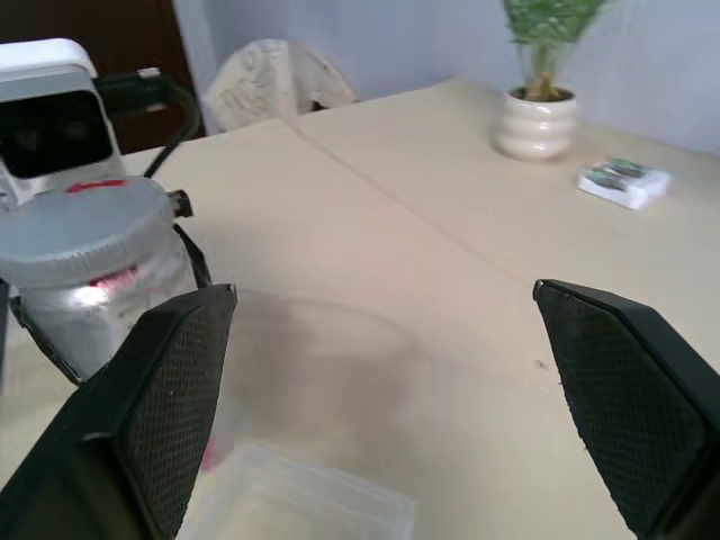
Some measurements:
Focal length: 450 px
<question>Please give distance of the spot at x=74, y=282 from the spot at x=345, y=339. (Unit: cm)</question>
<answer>approximately 23cm</answer>
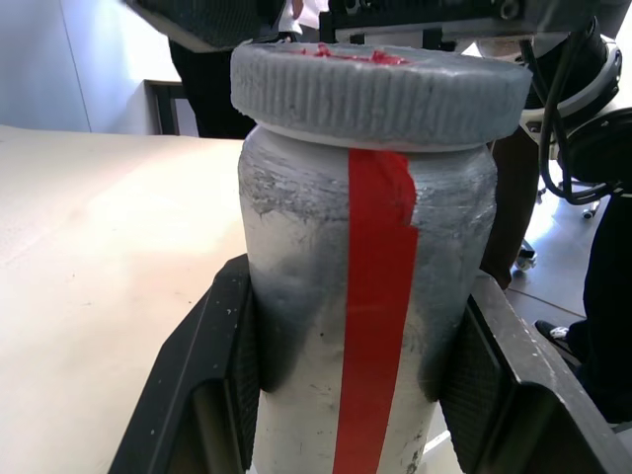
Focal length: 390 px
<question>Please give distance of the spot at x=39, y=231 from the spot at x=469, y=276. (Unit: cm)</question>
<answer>approximately 44cm</answer>
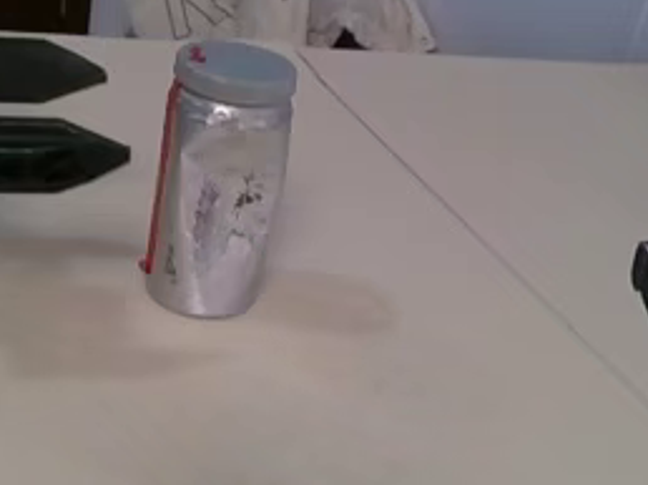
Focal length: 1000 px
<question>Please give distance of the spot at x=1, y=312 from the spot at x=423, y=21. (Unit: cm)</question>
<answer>approximately 102cm</answer>
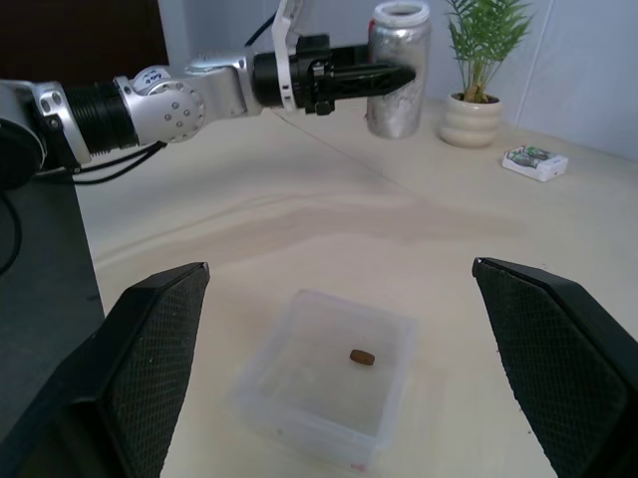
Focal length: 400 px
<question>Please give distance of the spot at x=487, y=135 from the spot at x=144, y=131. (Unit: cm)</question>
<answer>approximately 56cm</answer>
